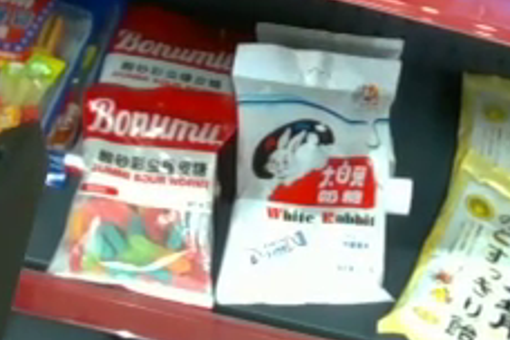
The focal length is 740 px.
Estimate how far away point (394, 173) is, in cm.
65.5
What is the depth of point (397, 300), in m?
0.595
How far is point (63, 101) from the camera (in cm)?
61.5
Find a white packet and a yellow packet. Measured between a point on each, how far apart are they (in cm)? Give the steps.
White packet: pixel (303, 258), depth ≈ 58.3 cm
Yellow packet: pixel (502, 269), depth ≈ 61.1 cm
Difference in the image plane ≈ 16.7 cm
Depth difference = 61.1 - 58.3 = 2.8 cm
Distance = √(difference in the image plane² + depth difference²) = √(16.7² + 2.8²) = 16.9 cm
